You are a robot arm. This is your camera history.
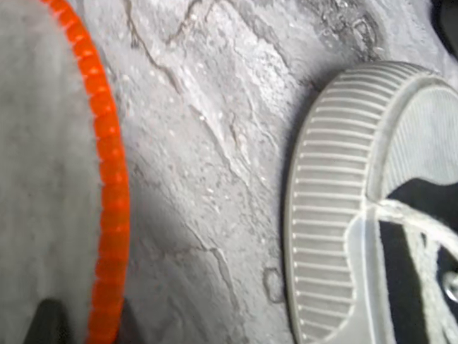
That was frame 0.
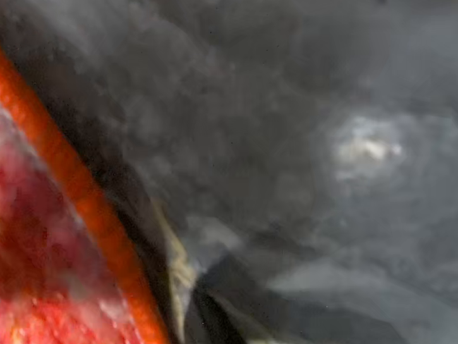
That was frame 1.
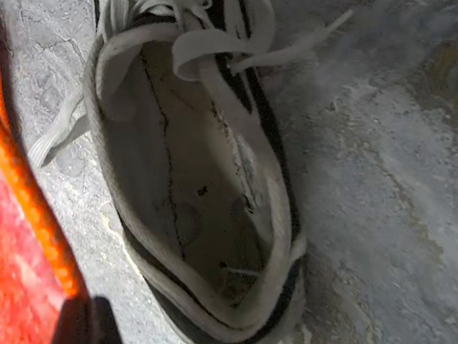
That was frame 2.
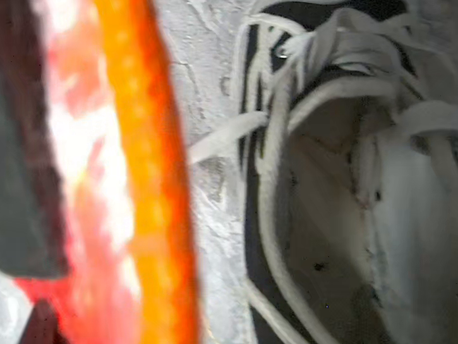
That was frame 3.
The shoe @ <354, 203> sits 26 cm from the camera.
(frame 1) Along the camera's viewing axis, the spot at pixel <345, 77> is 8 cm out.
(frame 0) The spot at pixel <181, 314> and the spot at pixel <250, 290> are 3 cm apart.
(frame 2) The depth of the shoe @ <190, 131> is 24 cm.
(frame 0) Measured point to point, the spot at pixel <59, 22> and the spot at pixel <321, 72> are 16 cm apart.
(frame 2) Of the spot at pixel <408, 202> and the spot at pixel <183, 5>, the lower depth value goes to the spot at pixel <183, 5>.
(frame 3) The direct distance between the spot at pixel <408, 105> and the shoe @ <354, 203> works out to 7 cm.
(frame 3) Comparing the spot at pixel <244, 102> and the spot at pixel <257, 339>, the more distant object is the spot at pixel <244, 102>.
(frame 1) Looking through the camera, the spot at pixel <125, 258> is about 9 cm away.
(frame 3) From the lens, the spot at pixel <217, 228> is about 28 cm away.
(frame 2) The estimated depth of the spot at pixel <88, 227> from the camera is 28 cm.
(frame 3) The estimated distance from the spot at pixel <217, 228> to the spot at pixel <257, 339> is 7 cm.
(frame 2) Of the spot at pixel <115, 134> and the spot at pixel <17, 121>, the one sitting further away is the spot at pixel <17, 121>.
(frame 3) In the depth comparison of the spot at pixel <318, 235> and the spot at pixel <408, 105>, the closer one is the spot at pixel <408, 105>.
